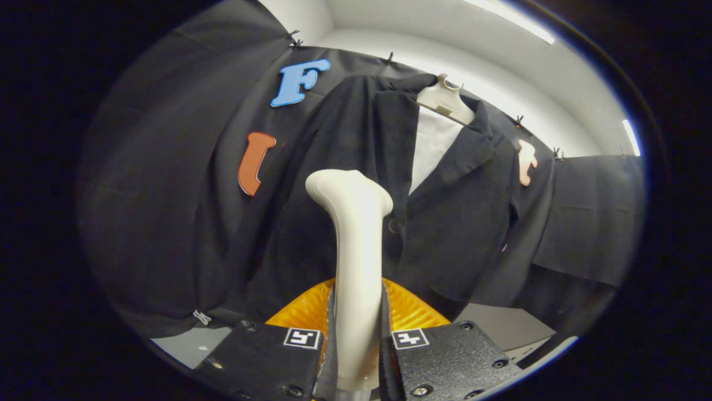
Q1. Is it the case that the spot at [390, 240] lies farther from the camera than the spot at [288, 98]? Return a boolean.
A1. False

Q2. How far off is the spot at [252, 126] from whoever took this picture? Reply in plain English.
A2. Roughly 74.4 cm.

Q3. I need to know if the spot at [367, 269] is closer than 30 cm to the camera. Return a boolean.
A3. True

Q4. Which is farther from the spot the photo was taken from, the spot at [257, 159] or the spot at [450, 184]? Reply in plain English.
A4. The farther one is the spot at [257, 159].

Q5. Quick one: depth of the spot at [312, 71]? Reply in plain English.
A5. Looks like 74.3 cm.

